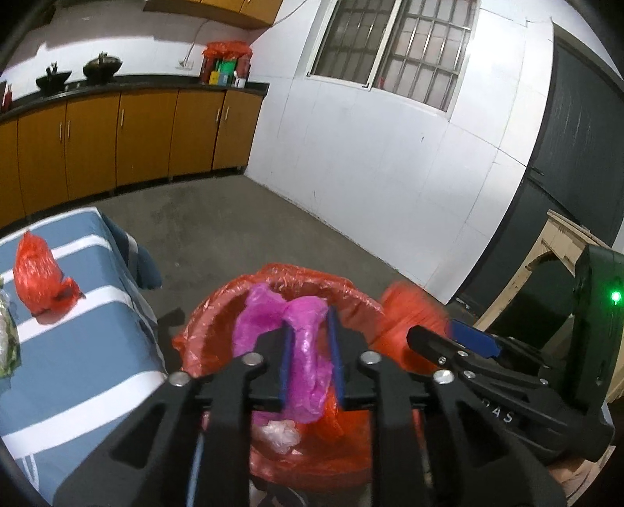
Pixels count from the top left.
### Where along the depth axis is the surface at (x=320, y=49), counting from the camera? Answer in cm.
Estimated at 134 centimeters.

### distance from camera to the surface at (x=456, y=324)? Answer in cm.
The surface at (x=456, y=324) sits about 17 centimeters away.

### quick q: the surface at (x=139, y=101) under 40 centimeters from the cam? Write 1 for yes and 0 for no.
0

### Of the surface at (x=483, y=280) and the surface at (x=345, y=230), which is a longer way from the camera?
The surface at (x=345, y=230).

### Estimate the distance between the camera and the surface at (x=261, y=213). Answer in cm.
152 centimeters.

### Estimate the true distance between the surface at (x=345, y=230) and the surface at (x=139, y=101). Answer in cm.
Estimated: 162 centimeters.

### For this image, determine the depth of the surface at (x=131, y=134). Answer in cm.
That's 105 centimeters.

